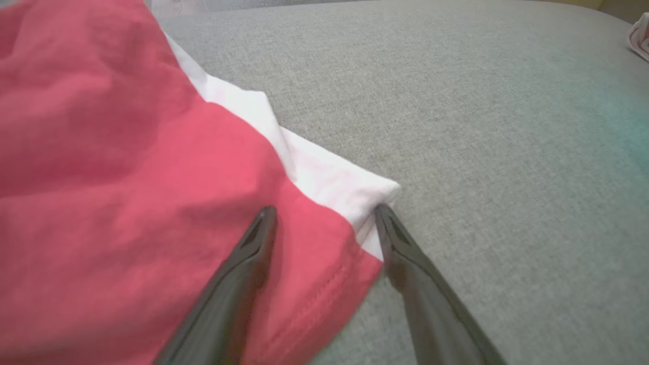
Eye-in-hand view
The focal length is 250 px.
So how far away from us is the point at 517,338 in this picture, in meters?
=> 0.093 meters
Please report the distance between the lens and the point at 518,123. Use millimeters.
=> 152 millimeters
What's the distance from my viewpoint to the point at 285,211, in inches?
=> 3.9 inches
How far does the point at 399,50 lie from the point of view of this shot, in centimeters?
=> 18.9 centimeters
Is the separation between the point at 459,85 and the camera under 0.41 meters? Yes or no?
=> Yes
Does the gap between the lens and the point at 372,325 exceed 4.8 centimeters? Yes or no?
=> Yes
